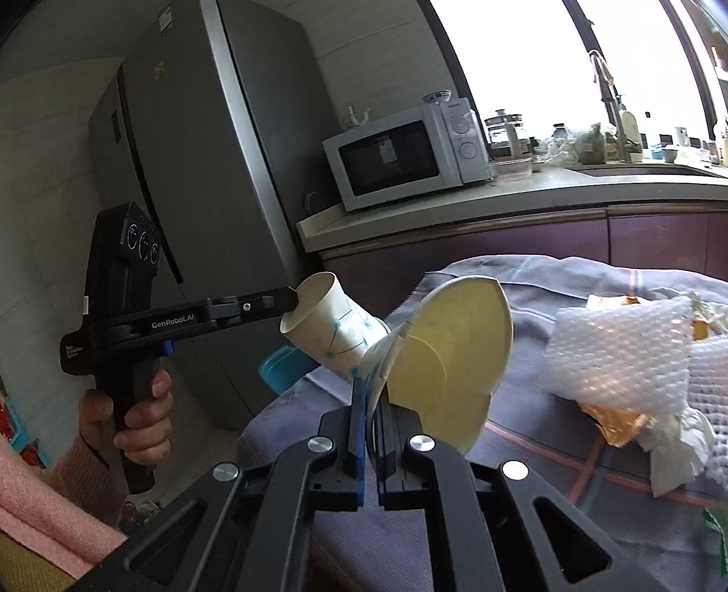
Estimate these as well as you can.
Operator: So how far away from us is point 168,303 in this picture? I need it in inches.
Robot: 39.6
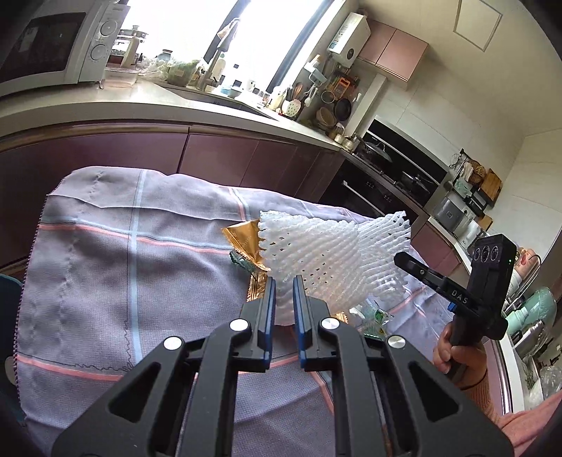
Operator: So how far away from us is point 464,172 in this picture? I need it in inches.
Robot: 60.6
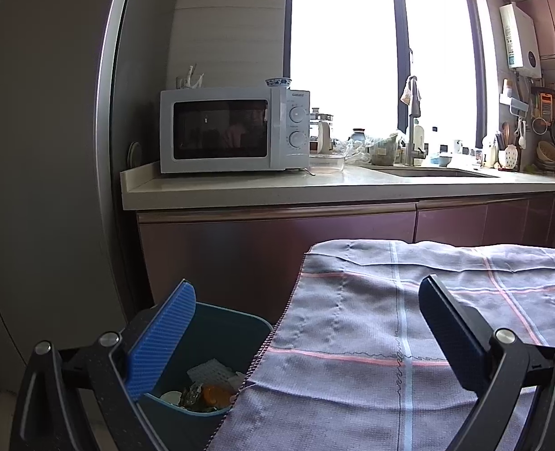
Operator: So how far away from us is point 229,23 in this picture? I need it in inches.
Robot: 37.4
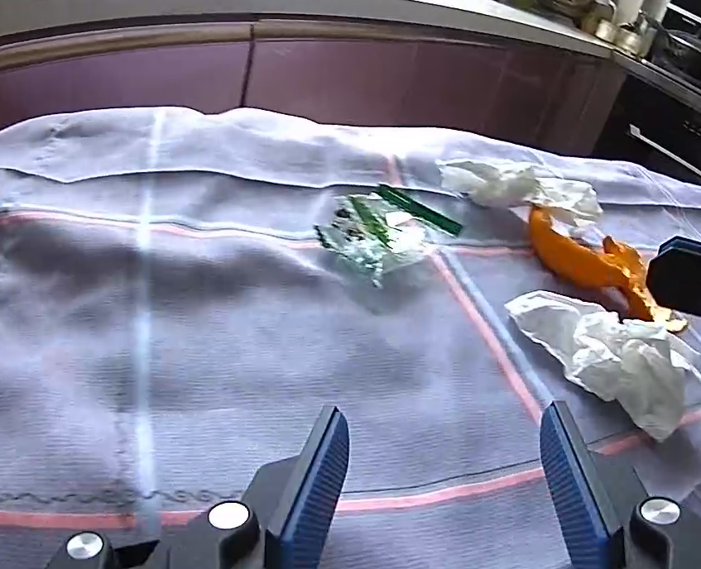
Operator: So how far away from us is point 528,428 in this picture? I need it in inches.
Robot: 7.9
